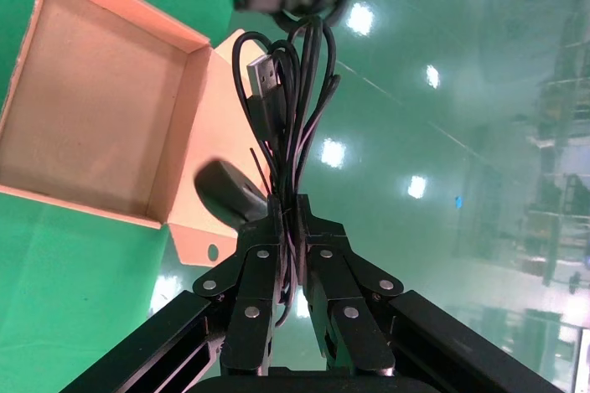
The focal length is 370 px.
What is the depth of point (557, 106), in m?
1.413
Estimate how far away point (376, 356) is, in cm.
7.7
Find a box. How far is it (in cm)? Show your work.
Location: (122, 115)
Edge pixels: (12, 75), (256, 167)
Apparent span = √((256 - 12)² + (167 - 75)²) = 261 px
True span ≈ 30.5 cm
Depth = focal length × true span / apparent span = 370 × 30.5 / 261 = 43.2 cm
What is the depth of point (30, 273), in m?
0.387
